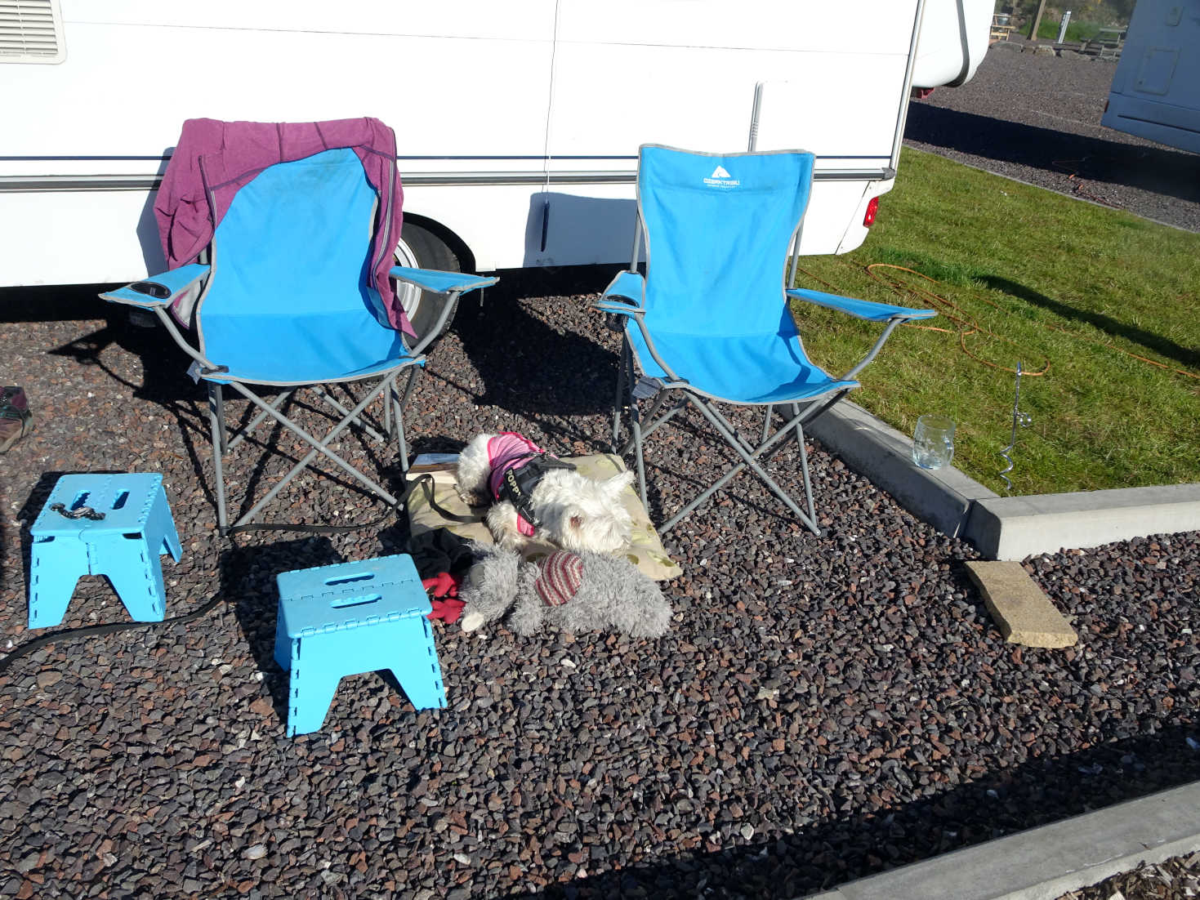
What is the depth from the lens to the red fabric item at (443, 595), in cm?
258.6
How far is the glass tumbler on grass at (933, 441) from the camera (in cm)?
335.7
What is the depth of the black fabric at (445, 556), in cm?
269.9
